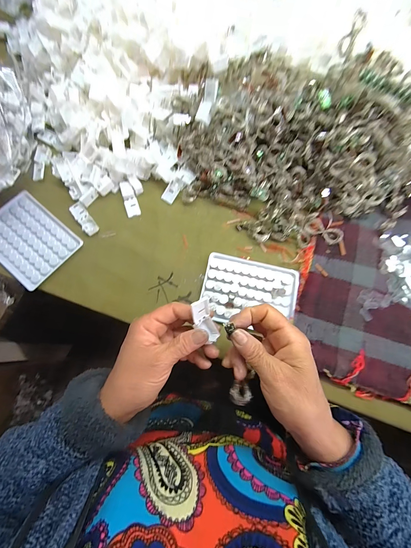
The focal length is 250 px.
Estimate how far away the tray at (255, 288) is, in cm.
35.0
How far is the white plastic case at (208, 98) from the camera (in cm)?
34.8
